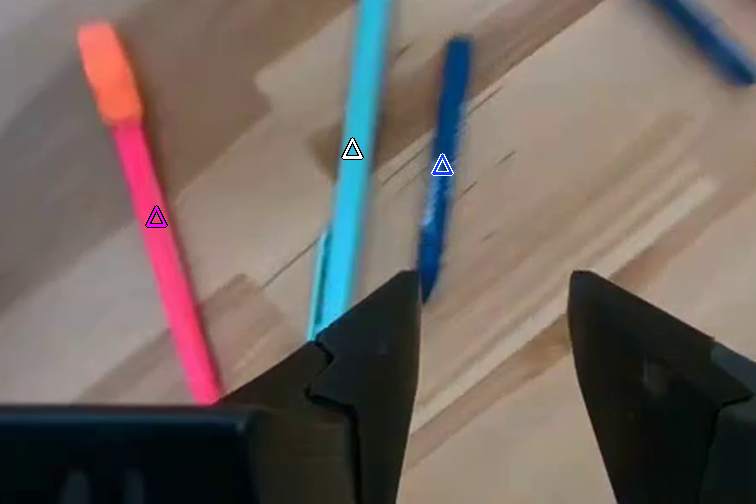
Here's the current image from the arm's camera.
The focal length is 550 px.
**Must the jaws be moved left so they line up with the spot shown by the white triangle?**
yes

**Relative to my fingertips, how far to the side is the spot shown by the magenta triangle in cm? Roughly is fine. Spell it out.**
nine centimetres to the left

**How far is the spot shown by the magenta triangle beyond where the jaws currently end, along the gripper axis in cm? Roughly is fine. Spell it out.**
five centimetres

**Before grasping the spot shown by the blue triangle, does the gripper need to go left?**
yes

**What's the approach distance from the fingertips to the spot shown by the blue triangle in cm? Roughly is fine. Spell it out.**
seven centimetres

